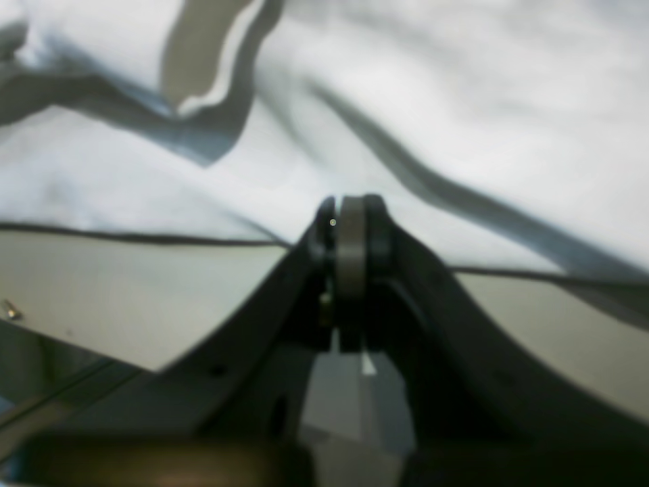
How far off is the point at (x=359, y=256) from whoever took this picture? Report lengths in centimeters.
8.7 centimeters.
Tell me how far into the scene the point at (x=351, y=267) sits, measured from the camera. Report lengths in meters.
0.087 meters.
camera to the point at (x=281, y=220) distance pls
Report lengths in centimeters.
14.0 centimeters.
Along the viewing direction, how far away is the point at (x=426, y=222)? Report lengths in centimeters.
12.2 centimeters.
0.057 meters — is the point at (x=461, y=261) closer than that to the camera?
No.
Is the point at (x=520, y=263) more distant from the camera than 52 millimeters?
Yes.
